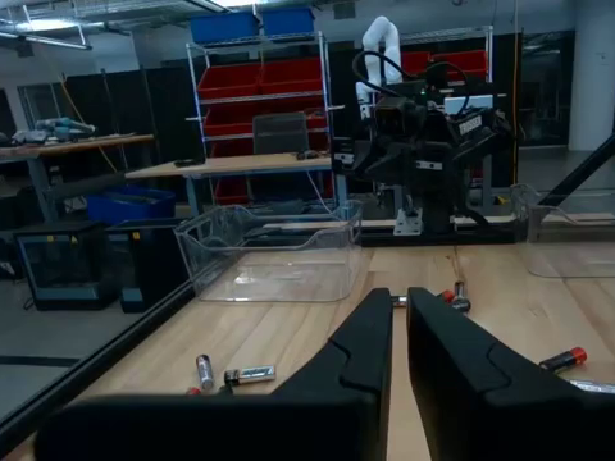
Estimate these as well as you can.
**Question:** How should I move — left/right, up/down — so the gripper aims at the red-tipped battery at (573, 357)? Use a full sentence.
**Answer:** In the plane perpendicular to the gripper's axis, the tool must move to align with the red-tipped battery at (573, 357) by 19.0 centimeters to the right and 18.5 centimeters down.

**Question:** If I wanted my jaws lined up with the small grey battery at (203, 360), how far would I slide sideways? Use a full sentence.
**Answer:** The off-center distance of the small grey battery at (203, 360) from the gripper centerline is 17.0 centimeters to the left.

**Question:** From the tips of the fingers, how far forward along the approach axis is the small grey battery at (203, 360)? Use a full sentence.
**Answer:** The forward distance from the fingertips along the gripper's axis to the small grey battery at (203, 360) is 25.7 centimeters.

